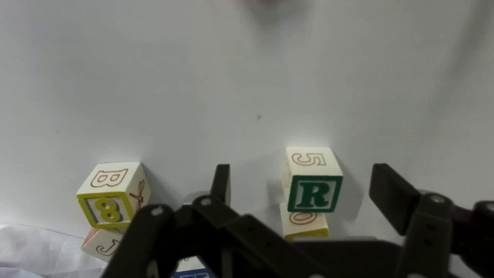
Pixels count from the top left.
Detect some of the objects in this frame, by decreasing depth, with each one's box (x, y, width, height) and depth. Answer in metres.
white crumpled paper: [0, 224, 107, 54], 0.202 m
wooden alphabet block: [280, 203, 49, 38], 0.191 m
wooden alphabet block: [81, 228, 44, 34], 0.188 m
wooden alphabet block: [77, 162, 74, 67], 0.166 m
wooden alphabet block: [282, 147, 61, 66], 0.161 m

